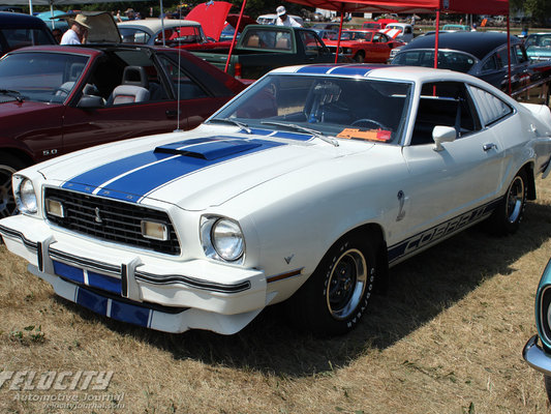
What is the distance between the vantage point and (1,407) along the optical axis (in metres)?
2.82

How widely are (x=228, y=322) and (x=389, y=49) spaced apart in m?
20.0

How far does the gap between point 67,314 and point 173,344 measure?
75 cm

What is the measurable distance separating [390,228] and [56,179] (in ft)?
6.22

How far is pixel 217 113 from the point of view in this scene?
462 centimetres

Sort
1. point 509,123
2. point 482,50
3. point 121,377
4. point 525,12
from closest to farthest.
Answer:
point 121,377, point 509,123, point 482,50, point 525,12

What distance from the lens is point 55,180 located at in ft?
11.3

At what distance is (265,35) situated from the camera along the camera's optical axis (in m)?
12.1

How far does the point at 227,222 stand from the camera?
2.89 m

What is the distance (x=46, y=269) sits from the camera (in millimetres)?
3315

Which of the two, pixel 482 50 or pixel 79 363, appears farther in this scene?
pixel 482 50

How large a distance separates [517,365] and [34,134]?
12.7 ft

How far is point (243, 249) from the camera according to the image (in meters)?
2.86

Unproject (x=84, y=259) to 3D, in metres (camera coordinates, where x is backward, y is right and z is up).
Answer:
(-3.12, -0.95, -0.26)

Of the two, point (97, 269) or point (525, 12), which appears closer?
point (97, 269)

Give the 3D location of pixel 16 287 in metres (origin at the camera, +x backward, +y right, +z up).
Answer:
(-4.03, -1.67, -0.52)

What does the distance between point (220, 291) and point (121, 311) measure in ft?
2.24

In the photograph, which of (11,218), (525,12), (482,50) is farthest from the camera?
(525,12)

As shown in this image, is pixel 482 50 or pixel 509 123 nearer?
pixel 509 123

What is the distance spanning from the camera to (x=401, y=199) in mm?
3692

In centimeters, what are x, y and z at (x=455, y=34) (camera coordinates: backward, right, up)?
(-1078, 308, 294)

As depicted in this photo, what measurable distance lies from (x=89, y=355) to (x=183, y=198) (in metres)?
1.01

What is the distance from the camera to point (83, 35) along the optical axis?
925cm
